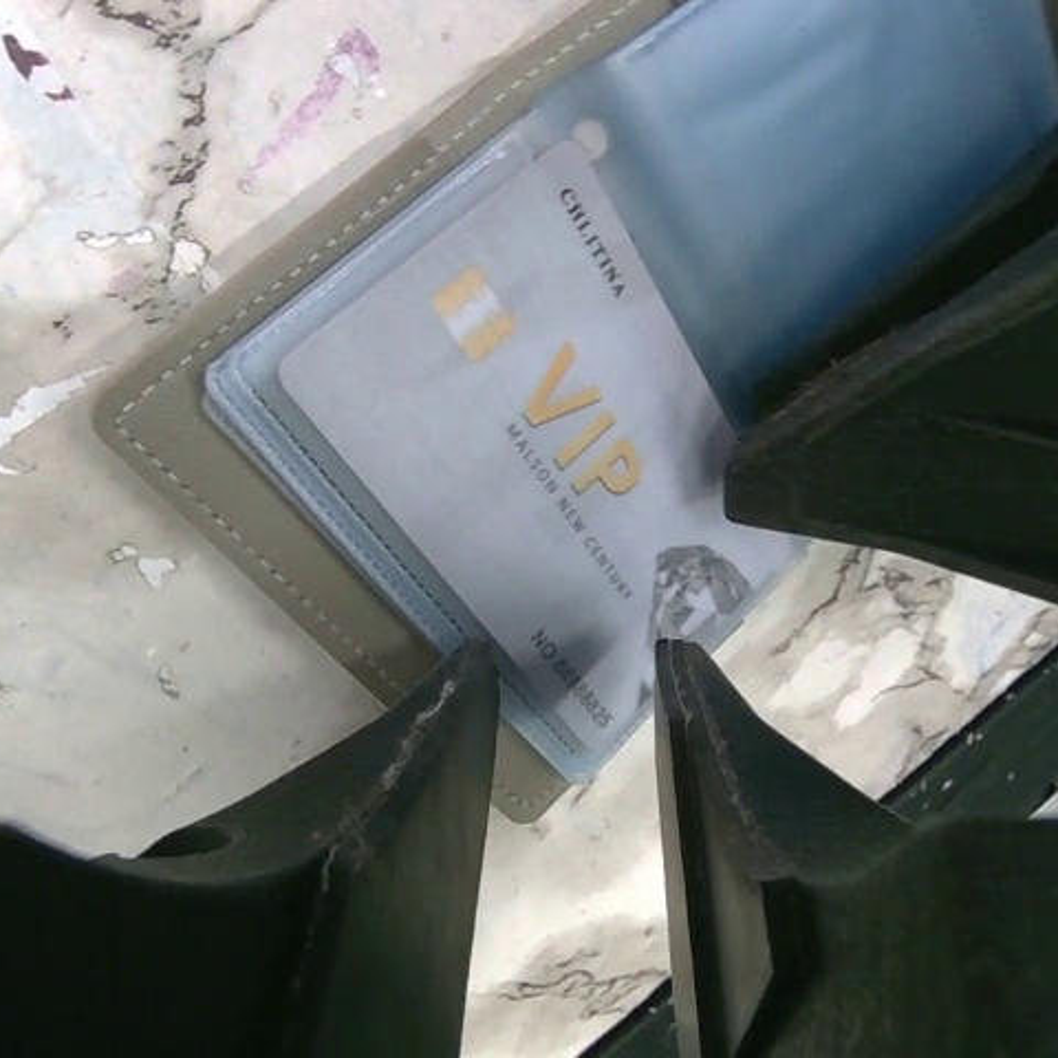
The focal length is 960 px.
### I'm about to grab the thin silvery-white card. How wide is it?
5.3 centimetres

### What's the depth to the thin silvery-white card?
13.9 centimetres

